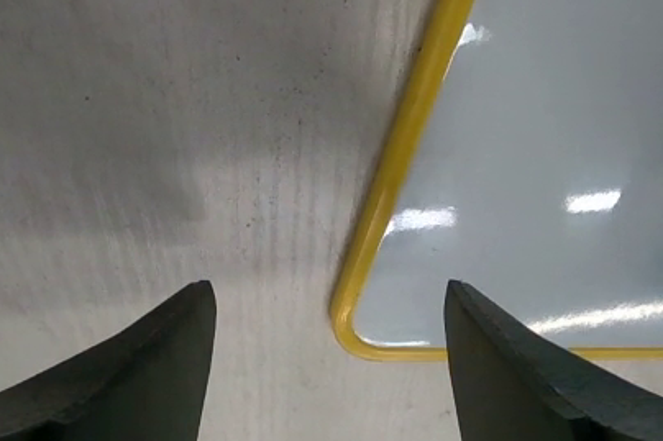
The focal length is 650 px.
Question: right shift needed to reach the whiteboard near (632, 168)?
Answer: yes

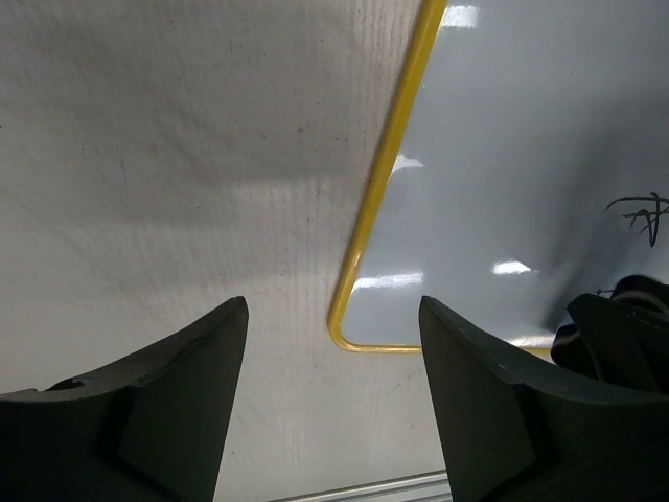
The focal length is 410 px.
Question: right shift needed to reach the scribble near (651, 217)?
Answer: yes

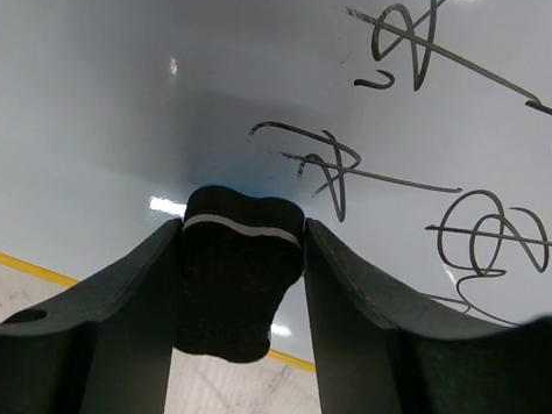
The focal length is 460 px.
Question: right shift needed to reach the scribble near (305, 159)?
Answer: yes

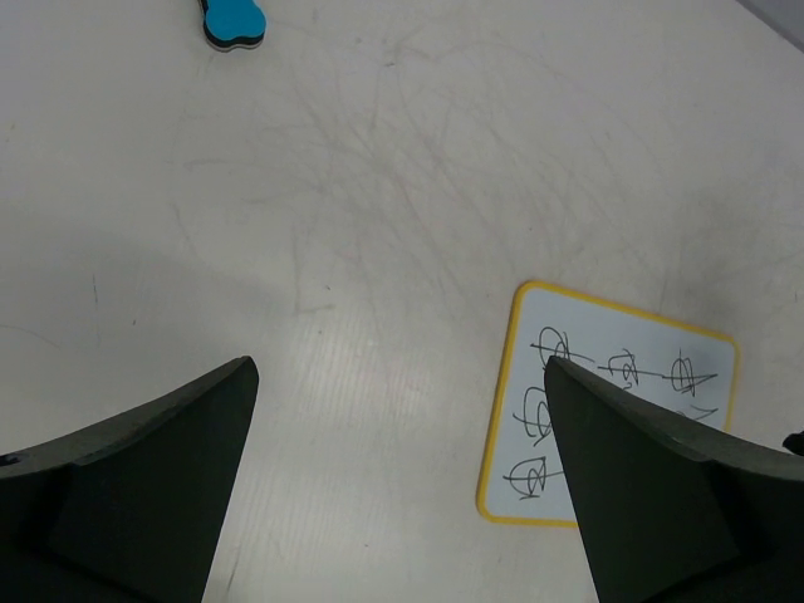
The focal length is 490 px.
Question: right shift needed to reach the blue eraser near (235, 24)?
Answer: no

